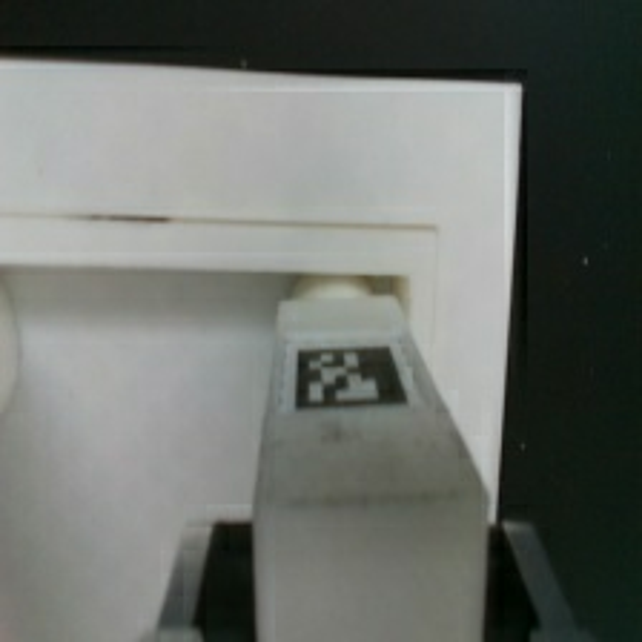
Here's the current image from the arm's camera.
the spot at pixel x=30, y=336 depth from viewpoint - 143 millimetres
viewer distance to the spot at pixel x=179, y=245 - 115 millimetres
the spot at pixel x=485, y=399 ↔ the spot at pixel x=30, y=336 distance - 139 millimetres
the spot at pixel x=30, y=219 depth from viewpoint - 113 millimetres
